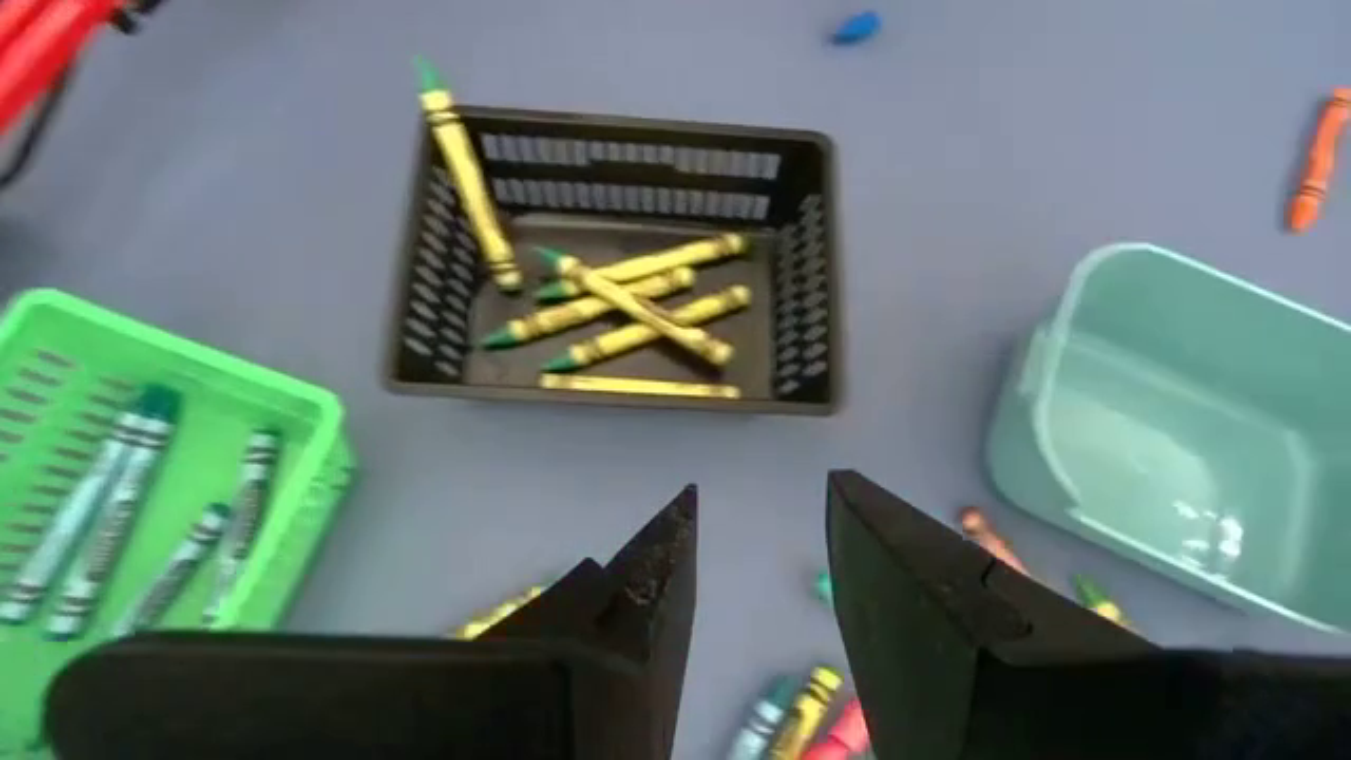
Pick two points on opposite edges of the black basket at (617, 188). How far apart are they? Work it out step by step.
Real size ≈ 15.2 cm
Opposite edges: (403, 249), (837, 270)
Size in pixels = √((837 - 403)² + (270 - 249)²) = 435 px
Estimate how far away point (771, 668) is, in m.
0.255
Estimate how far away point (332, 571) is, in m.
0.253
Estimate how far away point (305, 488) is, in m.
0.209
